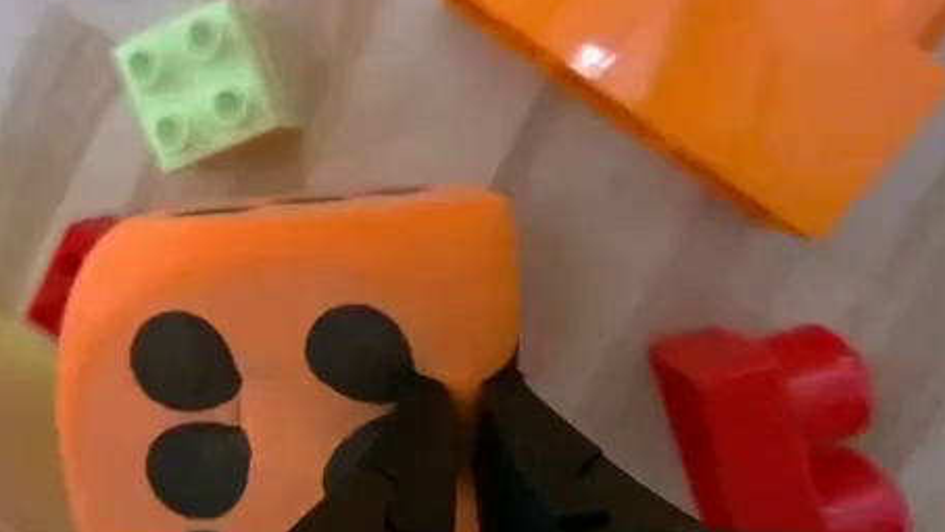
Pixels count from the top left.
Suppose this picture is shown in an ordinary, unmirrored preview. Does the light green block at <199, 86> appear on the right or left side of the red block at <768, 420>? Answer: left
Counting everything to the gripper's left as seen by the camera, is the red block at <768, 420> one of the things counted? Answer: no
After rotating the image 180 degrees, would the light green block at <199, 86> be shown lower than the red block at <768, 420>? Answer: yes
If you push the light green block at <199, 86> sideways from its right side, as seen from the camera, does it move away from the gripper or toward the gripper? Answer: away from the gripper
